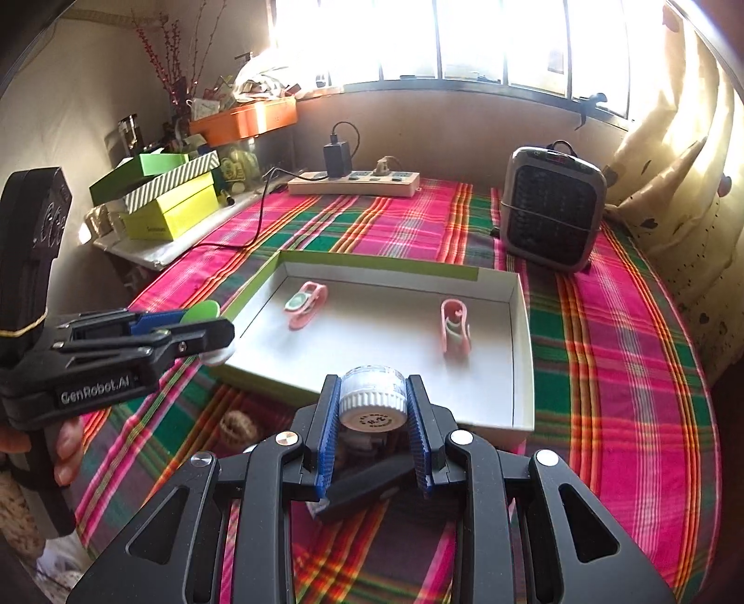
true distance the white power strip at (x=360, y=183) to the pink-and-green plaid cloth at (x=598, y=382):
458mm.
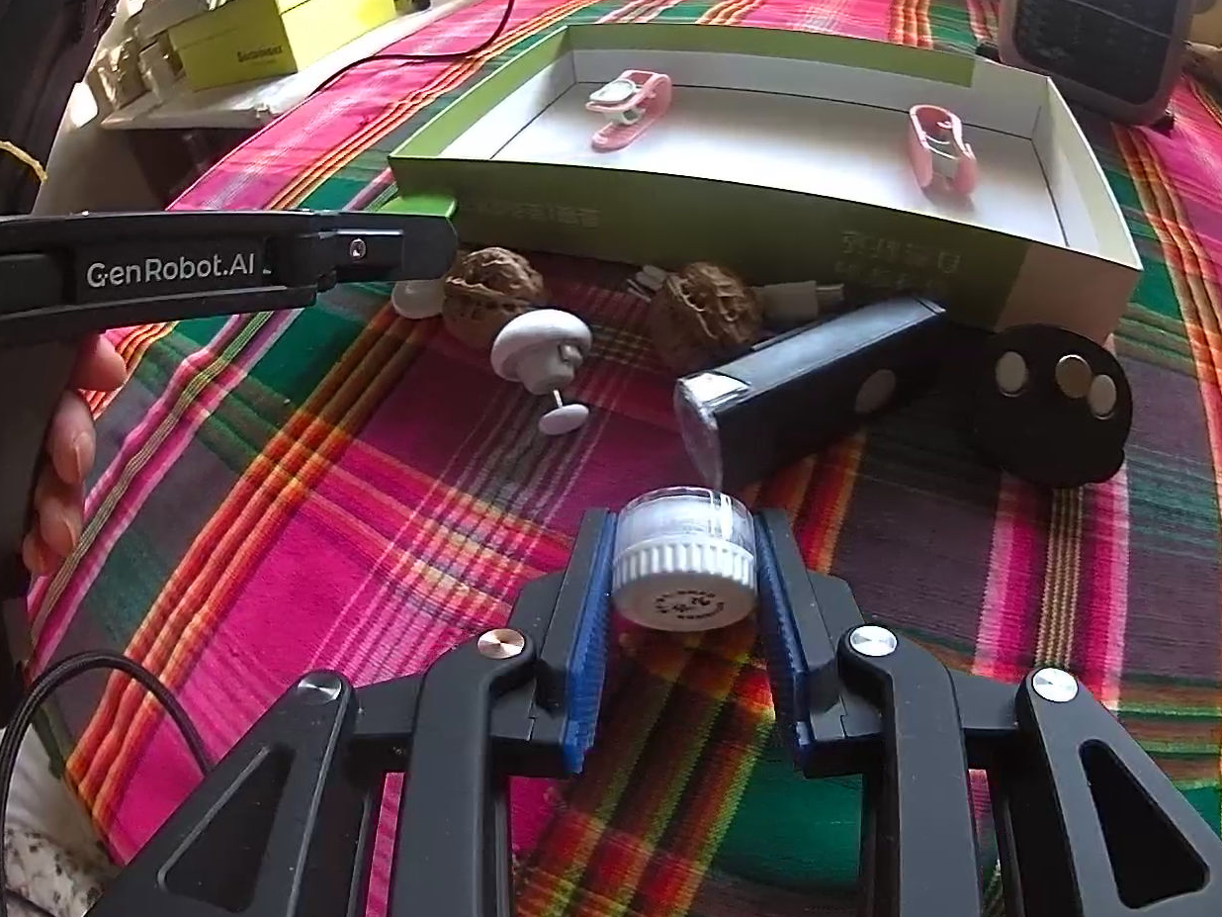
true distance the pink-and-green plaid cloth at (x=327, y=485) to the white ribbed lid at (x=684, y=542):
104mm.
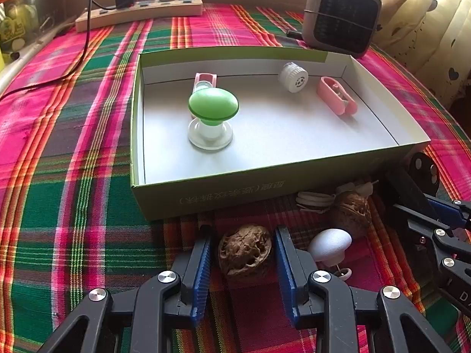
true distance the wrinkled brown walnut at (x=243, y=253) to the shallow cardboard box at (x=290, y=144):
103mm.
